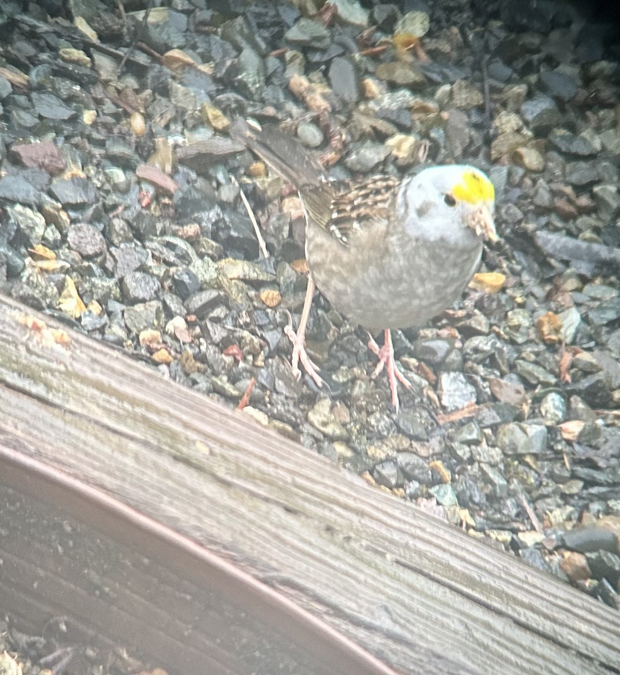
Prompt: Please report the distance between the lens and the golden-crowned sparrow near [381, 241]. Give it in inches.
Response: 21.2 in

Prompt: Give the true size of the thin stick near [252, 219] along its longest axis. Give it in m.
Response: 0.043 m

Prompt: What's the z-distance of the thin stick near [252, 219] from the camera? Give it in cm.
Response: 53.2 cm

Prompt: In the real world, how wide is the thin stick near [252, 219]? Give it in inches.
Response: 0.1 in

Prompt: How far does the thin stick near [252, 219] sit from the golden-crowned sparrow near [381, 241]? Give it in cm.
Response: 6.4 cm

